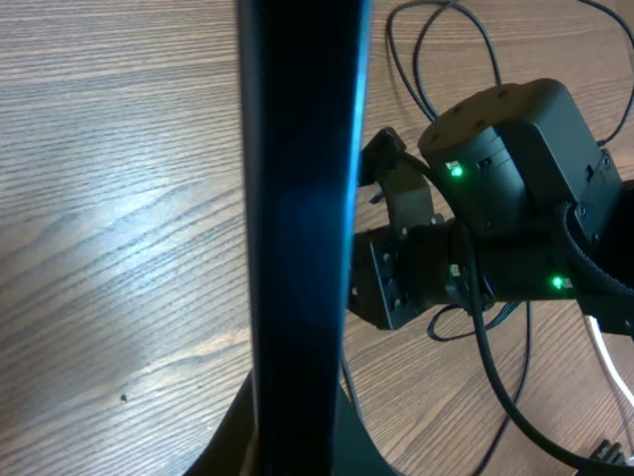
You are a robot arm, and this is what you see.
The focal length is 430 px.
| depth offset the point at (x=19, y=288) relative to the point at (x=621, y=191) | 3.9 centimeters. |
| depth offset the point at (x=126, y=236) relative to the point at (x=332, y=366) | 24.8 centimeters. |
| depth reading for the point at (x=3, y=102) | 27.1 centimeters. |
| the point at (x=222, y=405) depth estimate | 32.9 centimeters. |
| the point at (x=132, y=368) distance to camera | 29.7 centimeters. |
